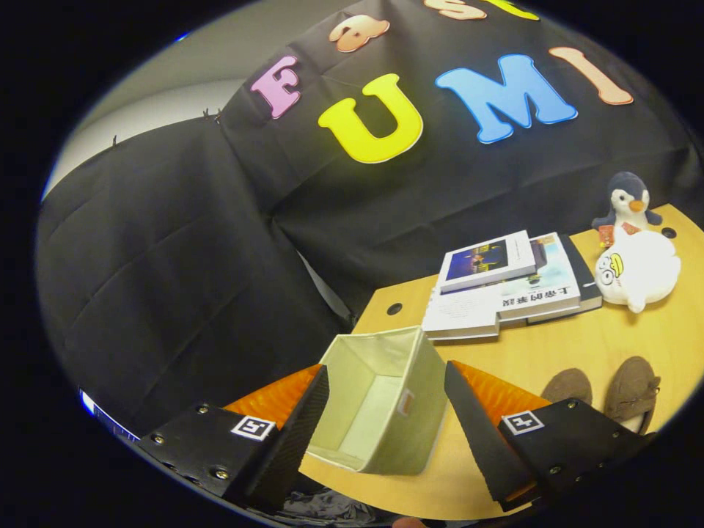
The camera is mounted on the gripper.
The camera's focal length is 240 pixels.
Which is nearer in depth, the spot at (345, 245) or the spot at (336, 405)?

Looking at the spot at (345, 245) and the spot at (336, 405), the camera sits closer to the spot at (336, 405).

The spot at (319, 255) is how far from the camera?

The distance between the lens and the spot at (319, 255) is 1063 millimeters.

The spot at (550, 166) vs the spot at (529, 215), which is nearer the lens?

Between the spot at (529, 215) and the spot at (550, 166), the nearer to the camera turns out to be the spot at (550, 166).

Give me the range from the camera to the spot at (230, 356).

From the lens, the spot at (230, 356) is about 761 millimeters away.

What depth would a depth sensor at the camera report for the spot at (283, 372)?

Along the camera's viewing axis, the spot at (283, 372) is 868 millimeters out.

